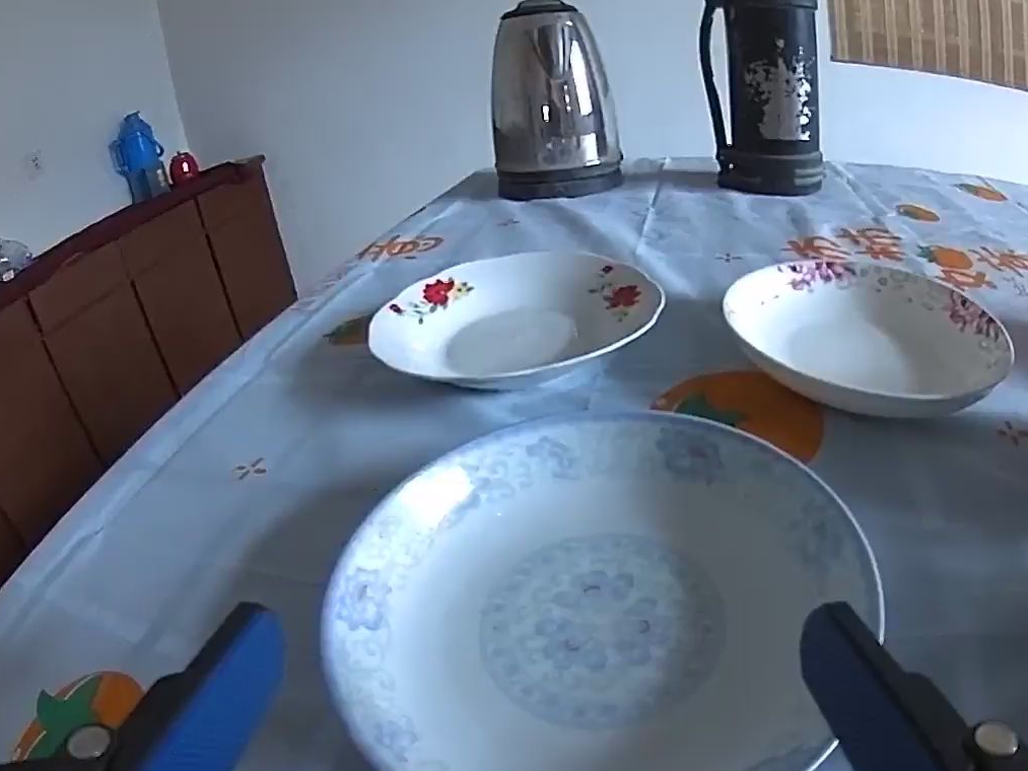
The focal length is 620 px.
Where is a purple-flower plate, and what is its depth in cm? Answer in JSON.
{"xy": [870, 337], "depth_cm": 35.0}
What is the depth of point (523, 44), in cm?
61.4
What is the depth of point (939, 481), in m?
0.240
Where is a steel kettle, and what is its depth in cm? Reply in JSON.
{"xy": [555, 97], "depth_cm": 64.7}
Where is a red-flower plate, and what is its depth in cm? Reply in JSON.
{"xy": [518, 318], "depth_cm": 41.3}
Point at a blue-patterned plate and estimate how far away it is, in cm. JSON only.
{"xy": [598, 631], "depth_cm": 20.3}
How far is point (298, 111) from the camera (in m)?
2.059
